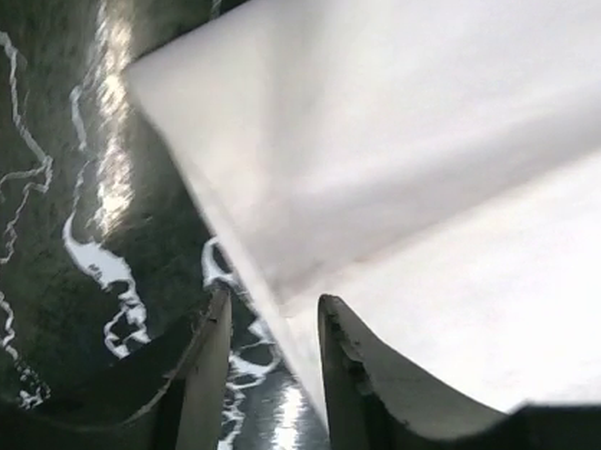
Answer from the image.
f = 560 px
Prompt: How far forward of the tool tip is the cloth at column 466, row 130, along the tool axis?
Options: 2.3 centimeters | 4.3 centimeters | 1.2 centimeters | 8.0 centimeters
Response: 8.0 centimeters

